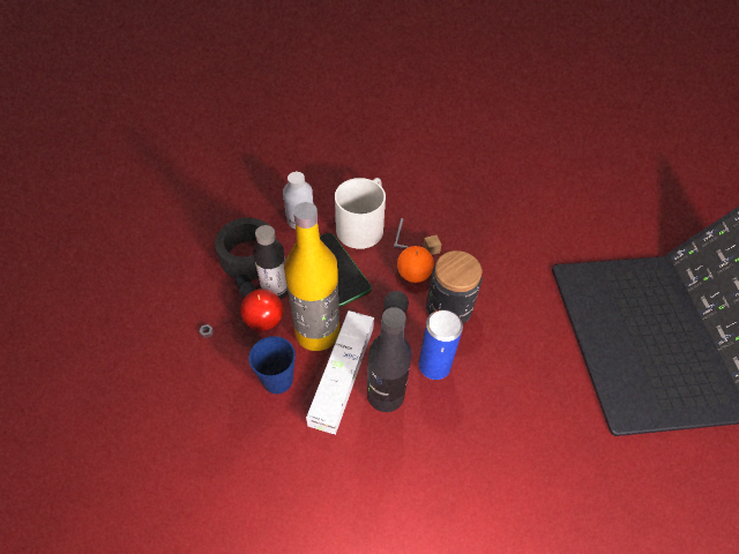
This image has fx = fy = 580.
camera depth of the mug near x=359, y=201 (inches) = 43.7
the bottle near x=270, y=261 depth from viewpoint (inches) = 36.5
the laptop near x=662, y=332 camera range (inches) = 38.6
